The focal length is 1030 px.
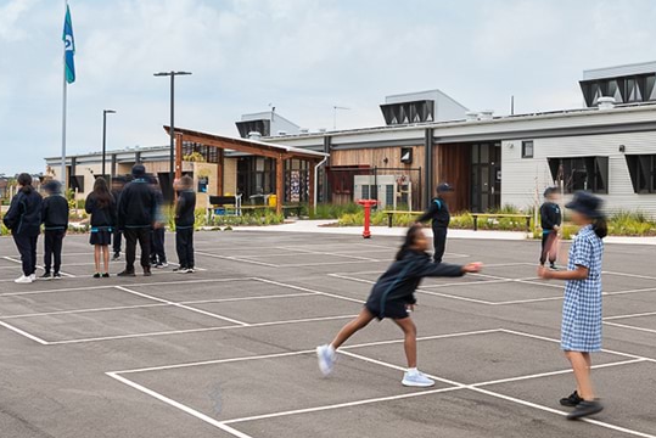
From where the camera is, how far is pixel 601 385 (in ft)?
31.0

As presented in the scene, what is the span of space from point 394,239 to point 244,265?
434 inches

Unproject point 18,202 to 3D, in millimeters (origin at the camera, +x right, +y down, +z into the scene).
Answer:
(-5469, -307, 19292)

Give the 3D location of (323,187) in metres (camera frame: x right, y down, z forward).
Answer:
(-0.19, -1.61, 53.67)

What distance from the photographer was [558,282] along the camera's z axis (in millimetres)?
18772

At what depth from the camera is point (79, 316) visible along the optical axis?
14667mm

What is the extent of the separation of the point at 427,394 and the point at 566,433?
5.72ft

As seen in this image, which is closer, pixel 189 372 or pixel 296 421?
pixel 296 421

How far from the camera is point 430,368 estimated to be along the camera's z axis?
34.4 feet

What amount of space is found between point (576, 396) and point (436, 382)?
1691 mm

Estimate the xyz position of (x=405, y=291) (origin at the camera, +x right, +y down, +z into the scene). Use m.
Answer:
(0.71, 0.65, 9.28)

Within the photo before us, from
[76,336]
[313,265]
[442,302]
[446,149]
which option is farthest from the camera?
[446,149]

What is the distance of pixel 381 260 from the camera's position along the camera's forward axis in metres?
23.9

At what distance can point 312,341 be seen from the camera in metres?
12.4

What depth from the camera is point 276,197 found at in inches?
1860

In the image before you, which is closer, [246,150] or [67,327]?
[67,327]

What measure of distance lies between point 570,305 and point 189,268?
1388 cm

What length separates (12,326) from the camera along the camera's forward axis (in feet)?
45.1

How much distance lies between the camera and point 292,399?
907 cm

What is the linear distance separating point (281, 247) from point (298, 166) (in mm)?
26648

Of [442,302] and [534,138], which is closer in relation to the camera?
[442,302]

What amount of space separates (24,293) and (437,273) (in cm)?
1041

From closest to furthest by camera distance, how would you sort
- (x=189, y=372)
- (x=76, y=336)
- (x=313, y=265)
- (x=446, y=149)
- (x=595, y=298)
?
1. (x=595, y=298)
2. (x=189, y=372)
3. (x=76, y=336)
4. (x=313, y=265)
5. (x=446, y=149)
